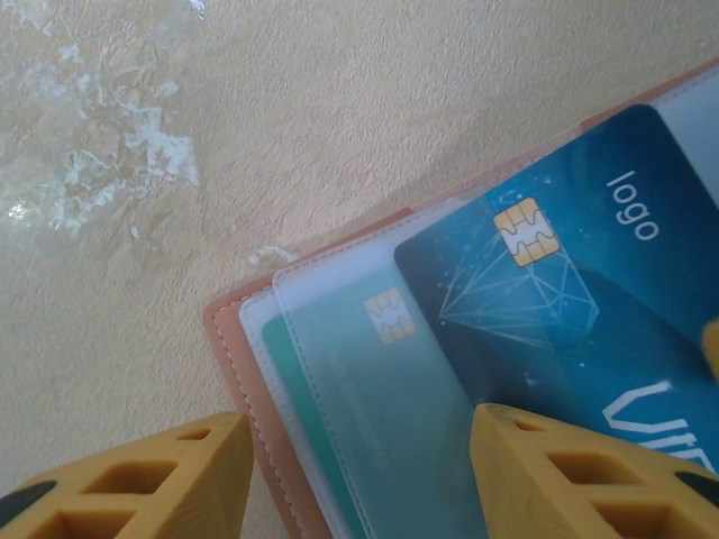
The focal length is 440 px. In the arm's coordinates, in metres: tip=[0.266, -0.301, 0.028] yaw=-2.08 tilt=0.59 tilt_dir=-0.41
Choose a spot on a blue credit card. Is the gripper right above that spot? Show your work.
Blue credit card: pixel (565, 291)
Where the gripper would land: (358, 426)
Gap right in the image ~ 0.040 m
Gap up in the image ~ 0.028 m
Image right, in the arm's axes = (cos(yaw), sin(yaw)) = (cos(-2.08), sin(-2.08)) = (-0.487, -0.873)
Image up, in the arm's axes = (-sin(yaw), cos(yaw)) = (0.873, -0.487)
Move = gap right * image right + gap up * image up = 0.040 * (-0.487, -0.873) + 0.028 * (0.873, -0.487) = (0.005, -0.049) m
Target = tip + move = (0.266, -0.301) + (0.005, -0.049) = (0.271, -0.350) m
Distance to move = sqrt(0.005**2 + (-0.049)**2) = 0.049 m
Lined up (within 0.02 m)? 0.049 >= 0.02, so no
